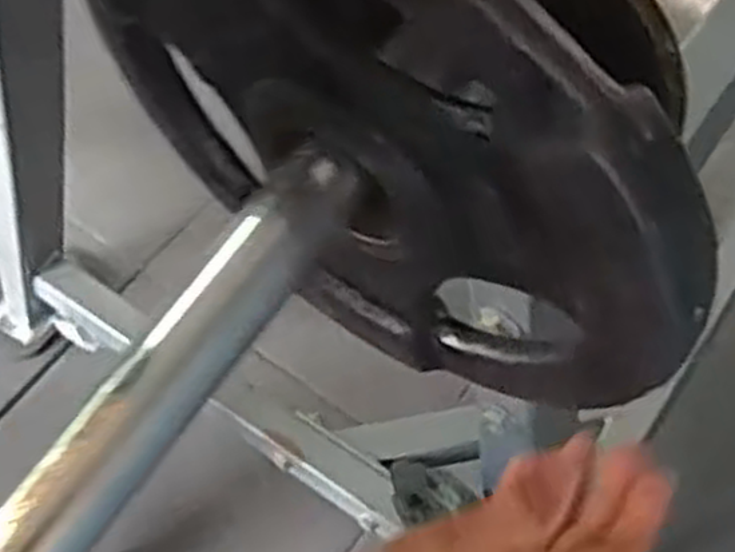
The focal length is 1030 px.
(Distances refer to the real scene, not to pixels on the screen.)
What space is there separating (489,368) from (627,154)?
0.561 feet

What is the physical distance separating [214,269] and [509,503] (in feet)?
0.511

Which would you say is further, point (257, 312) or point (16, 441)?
point (16, 441)

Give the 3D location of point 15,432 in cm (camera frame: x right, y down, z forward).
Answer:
(-47.1, 20.8, 139.9)

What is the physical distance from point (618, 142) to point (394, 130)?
0.254 feet

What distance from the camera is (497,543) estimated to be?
0.384m

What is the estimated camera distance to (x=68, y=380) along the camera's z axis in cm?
141.7

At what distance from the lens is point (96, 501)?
28.3 cm

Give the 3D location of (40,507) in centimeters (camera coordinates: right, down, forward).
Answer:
(-8.6, 6.1, 27.7)

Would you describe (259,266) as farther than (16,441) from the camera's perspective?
No

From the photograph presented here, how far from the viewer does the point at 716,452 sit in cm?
136.6

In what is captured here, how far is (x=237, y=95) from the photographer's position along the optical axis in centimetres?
34.8

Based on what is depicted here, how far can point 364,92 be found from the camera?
0.291m

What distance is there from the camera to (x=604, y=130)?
241 millimetres

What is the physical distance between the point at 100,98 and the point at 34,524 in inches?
56.08

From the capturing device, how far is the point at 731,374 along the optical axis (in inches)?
54.93

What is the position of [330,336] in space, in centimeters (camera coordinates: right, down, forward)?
(-5.1, 8.3, 145.0)

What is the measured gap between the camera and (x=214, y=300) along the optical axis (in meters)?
0.303

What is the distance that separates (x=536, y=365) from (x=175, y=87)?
16.9cm

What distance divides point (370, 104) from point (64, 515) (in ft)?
0.459
